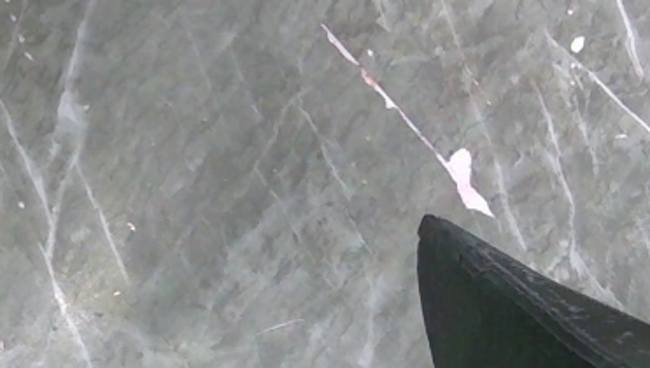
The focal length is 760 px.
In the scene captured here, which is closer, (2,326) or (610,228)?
(2,326)

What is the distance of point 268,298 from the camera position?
33.8 centimetres

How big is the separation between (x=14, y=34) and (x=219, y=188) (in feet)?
0.385

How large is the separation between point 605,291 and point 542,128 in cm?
7.8

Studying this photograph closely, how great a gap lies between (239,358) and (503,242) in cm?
12.9

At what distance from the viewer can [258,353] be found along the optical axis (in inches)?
13.22

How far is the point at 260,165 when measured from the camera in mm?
340

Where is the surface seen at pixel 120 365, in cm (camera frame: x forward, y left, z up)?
(32.7, 9.0, -7.9)

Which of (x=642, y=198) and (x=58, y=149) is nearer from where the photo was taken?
(x=58, y=149)

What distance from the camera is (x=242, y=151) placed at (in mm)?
339

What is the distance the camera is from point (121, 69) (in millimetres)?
333

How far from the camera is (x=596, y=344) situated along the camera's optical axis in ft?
0.297

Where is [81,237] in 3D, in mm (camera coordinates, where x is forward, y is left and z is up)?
(327, 109, -24)

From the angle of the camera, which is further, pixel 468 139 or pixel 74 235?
pixel 468 139

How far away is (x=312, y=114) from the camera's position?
34.5cm

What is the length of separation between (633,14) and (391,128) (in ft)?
0.416

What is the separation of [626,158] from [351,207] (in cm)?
12.9

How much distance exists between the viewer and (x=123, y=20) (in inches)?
13.17

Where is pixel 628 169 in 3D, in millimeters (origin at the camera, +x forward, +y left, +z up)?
(364, -136, 7)

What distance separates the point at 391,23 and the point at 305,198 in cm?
9.0

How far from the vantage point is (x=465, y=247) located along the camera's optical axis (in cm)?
12.9
